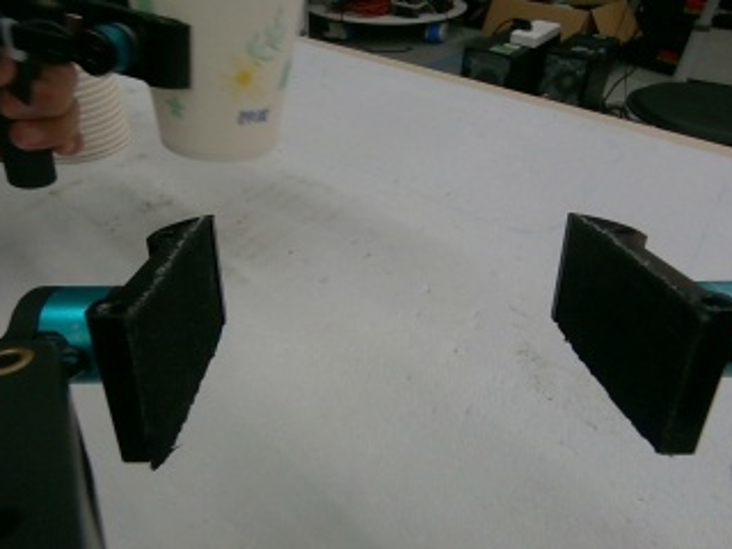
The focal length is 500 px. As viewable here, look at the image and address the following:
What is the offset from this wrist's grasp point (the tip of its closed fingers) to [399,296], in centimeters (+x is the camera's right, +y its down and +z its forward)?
(1.2, 0.5, 14.7)

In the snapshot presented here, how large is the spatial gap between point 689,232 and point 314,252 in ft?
0.755

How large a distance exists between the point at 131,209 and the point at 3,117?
9.5 centimetres

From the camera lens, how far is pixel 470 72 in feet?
5.229

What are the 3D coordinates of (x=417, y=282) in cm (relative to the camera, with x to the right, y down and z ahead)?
(2.7, 0.4, 26.7)

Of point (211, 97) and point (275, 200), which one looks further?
point (275, 200)

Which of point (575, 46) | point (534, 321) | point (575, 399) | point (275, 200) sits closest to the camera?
point (575, 399)

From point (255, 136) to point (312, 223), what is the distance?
0.107 metres

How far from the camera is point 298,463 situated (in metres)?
0.186

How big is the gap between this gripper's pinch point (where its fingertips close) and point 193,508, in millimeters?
117

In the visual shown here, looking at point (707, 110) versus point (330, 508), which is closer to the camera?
point (330, 508)

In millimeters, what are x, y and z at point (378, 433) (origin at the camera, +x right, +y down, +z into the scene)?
(5, 63, 198)

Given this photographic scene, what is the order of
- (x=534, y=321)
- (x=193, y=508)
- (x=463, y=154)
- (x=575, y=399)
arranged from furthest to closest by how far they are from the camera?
(x=463, y=154), (x=534, y=321), (x=575, y=399), (x=193, y=508)

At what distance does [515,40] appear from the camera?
61.63 inches

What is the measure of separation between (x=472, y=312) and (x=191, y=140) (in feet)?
0.503

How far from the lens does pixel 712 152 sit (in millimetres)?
395

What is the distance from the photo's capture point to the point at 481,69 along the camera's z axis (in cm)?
156.3

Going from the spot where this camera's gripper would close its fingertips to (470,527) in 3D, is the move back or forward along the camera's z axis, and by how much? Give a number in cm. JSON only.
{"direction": "forward", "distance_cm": 5.8}

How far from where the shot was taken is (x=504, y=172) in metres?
0.363

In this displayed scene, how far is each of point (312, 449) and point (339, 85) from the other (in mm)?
397

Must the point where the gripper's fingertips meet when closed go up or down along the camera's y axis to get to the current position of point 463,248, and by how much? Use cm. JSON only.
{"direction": "up", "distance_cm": 2.2}

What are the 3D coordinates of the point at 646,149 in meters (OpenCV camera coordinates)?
(0.219, -0.098, 0.394)

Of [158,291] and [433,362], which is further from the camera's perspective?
[433,362]

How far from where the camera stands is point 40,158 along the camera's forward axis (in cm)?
24.7

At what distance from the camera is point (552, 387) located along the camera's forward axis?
0.217 metres

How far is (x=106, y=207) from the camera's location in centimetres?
31.7

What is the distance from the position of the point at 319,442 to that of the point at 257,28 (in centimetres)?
15.7
